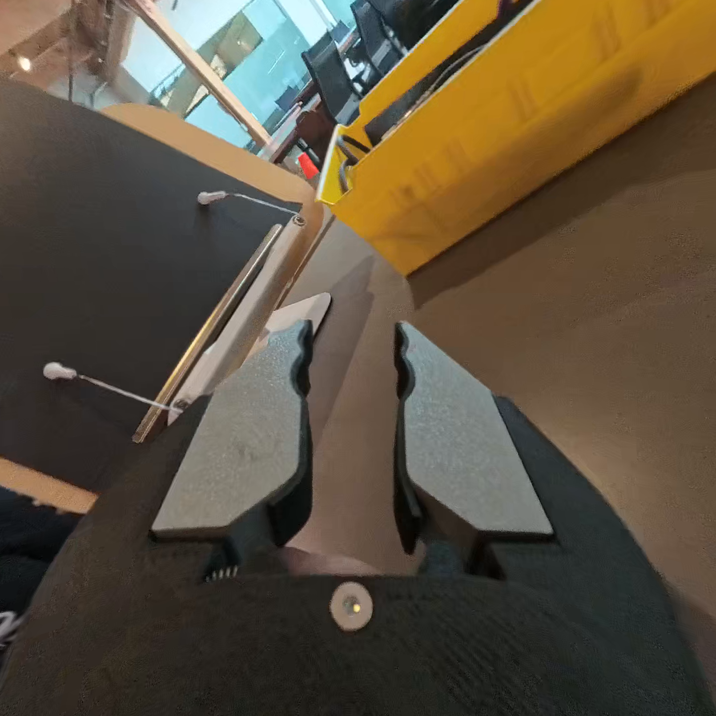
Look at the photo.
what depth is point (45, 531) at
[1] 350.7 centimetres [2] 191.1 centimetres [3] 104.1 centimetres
3
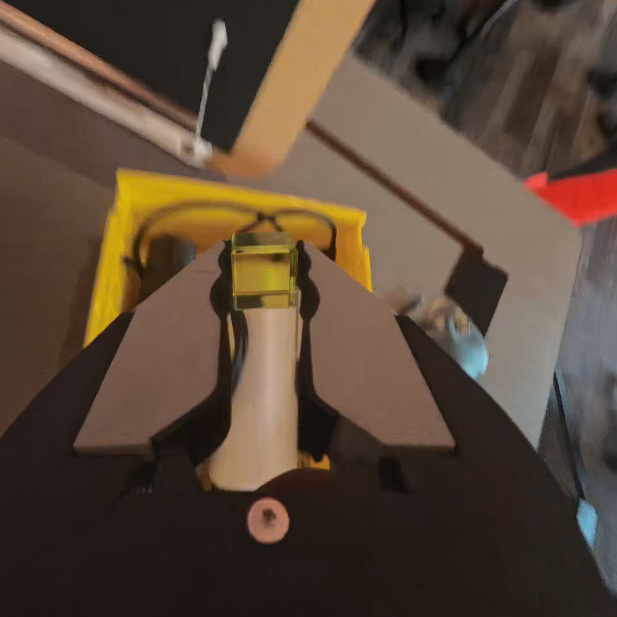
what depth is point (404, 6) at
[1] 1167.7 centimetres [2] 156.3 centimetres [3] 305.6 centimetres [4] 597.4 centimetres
2
